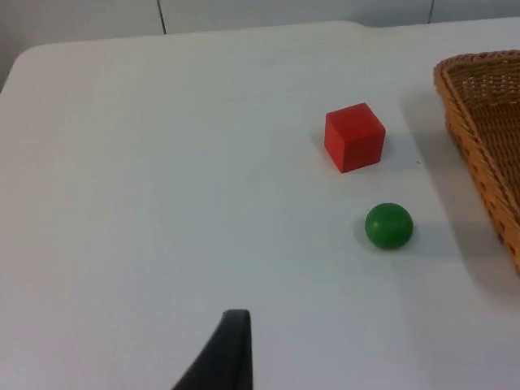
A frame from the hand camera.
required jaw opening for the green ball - 4.3 cm
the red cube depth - 51.3 cm
